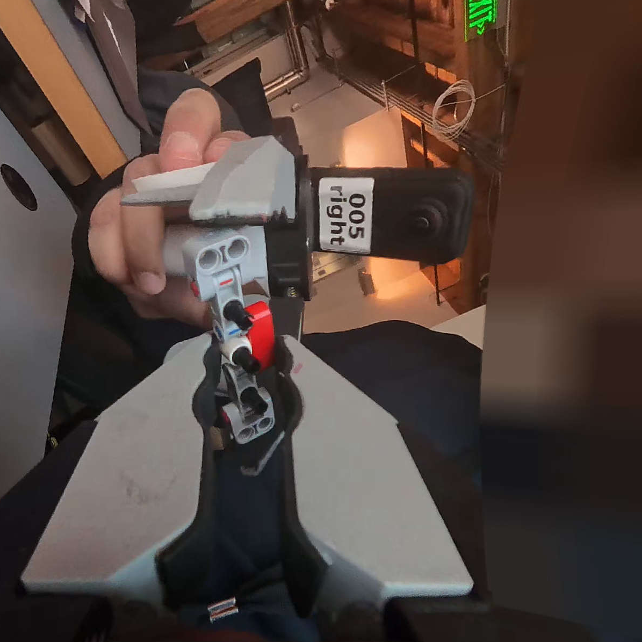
point column 222, row 221 camera distance (centimetres):
11.0
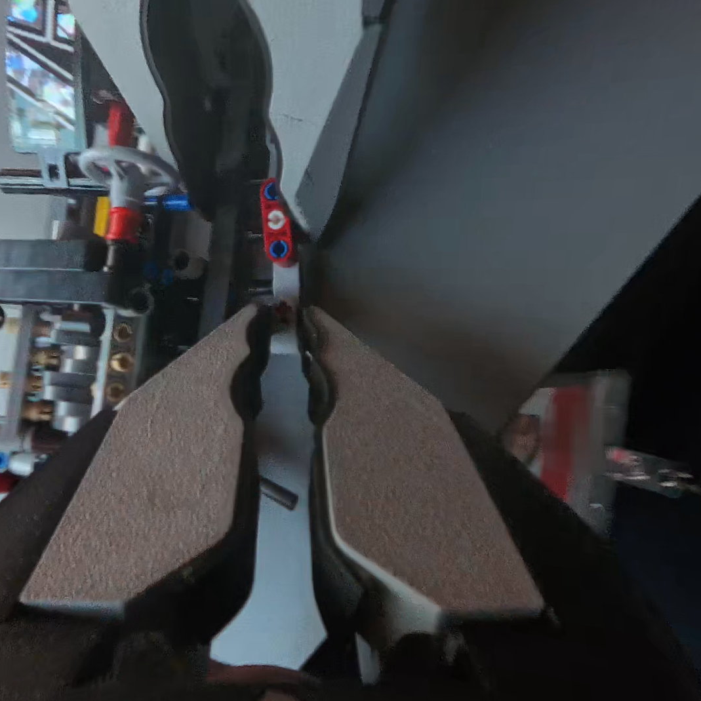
point column 686, row 16 camera distance (centimetres):
15.0
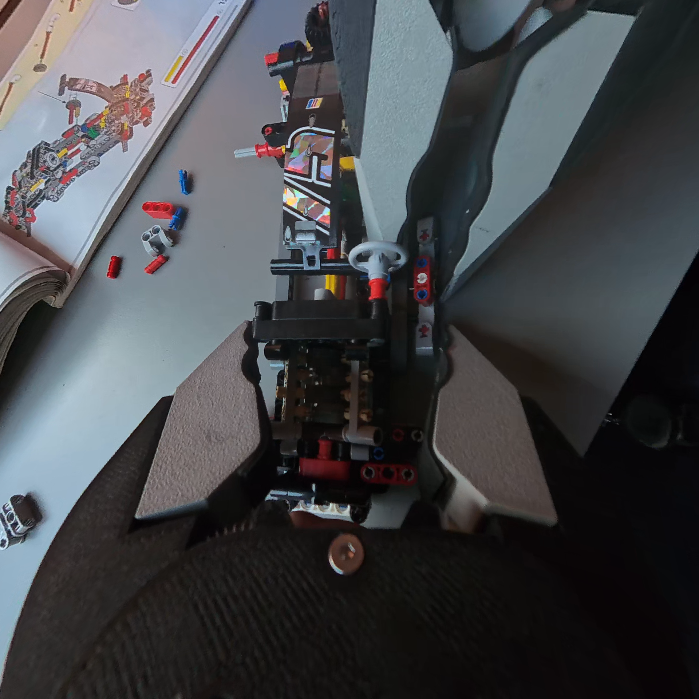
point column 669, row 529 camera distance (centimetres):
14.9
